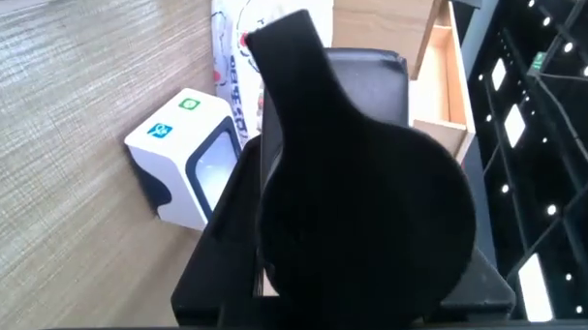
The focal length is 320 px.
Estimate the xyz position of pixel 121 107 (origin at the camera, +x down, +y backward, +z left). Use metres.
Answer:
(-0.047, -0.258, 0.142)

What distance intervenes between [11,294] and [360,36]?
2.674 ft

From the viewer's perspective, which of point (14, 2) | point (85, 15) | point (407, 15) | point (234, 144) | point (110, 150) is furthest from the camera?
point (407, 15)

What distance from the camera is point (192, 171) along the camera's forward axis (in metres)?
0.273

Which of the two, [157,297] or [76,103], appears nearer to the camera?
[76,103]

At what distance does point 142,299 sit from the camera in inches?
13.90

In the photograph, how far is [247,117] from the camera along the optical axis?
363mm

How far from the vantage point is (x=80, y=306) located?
0.880ft

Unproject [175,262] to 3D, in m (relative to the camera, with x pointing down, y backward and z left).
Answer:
(0.125, -0.402, 0.151)

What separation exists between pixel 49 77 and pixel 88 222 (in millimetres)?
118

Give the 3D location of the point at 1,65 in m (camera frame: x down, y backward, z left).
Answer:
(-0.055, -0.171, 0.163)

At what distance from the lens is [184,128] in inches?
11.03

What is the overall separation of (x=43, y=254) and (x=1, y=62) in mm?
133

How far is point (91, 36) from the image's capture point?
217mm

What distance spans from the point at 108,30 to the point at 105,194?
0.131 metres

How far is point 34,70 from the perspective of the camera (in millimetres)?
187

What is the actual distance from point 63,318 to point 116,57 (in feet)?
0.709

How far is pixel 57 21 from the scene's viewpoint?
7.61 inches

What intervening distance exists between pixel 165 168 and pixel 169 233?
0.137 m

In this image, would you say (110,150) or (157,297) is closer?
(110,150)

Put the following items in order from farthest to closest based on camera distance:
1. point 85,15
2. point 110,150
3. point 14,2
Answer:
1. point 110,150
2. point 85,15
3. point 14,2

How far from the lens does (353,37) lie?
81.3 centimetres
